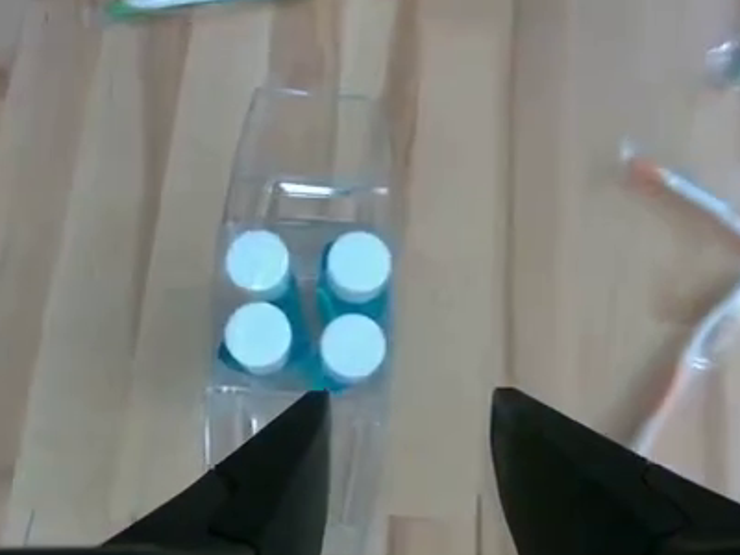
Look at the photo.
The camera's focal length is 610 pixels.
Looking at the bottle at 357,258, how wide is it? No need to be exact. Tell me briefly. Around 24 millimeters, I'd say.
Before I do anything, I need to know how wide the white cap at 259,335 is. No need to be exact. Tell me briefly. roughly 24 millimeters
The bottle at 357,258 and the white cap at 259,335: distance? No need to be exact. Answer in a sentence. That's roughly 44 millimeters.
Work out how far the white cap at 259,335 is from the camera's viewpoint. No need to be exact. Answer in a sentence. I'd estimate 210 millimeters.
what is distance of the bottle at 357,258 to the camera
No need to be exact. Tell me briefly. About 217 millimeters.
